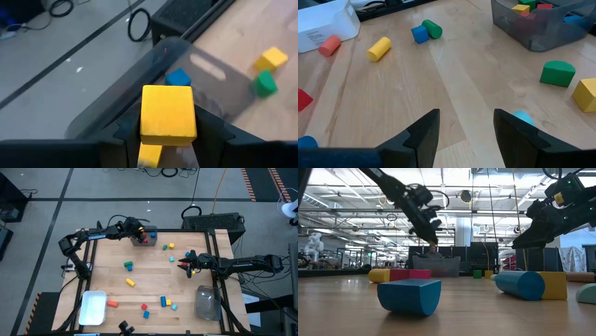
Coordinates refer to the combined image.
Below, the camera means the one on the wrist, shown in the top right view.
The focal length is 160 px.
Tell me which of the green block at (558, 73) and the point at (510, 151) is more distant from the lens.
Options: the green block at (558, 73) | the point at (510, 151)
Answer: the green block at (558, 73)
What's the camera's distance to the point at (469, 67)?
Options: 46 cm | 30 cm
Answer: 30 cm
Figure out whether the point at (444, 40) or the point at (321, 144) is nearer the camera.
Options: the point at (444, 40) | the point at (321, 144)
Answer: the point at (321, 144)
in the picture how much farther away the point at (385, 32) is than the point at (496, 18)
Options: 7 cm | 11 cm
Answer: 11 cm
What's the camera depth reading for the point at (531, 8)?
Options: 39 cm | 19 cm
Answer: 39 cm
Determine the distance from the point at (531, 8) to the green block at (558, 73).
Options: 7 cm | 13 cm | 25 cm | 3 cm
Answer: 25 cm
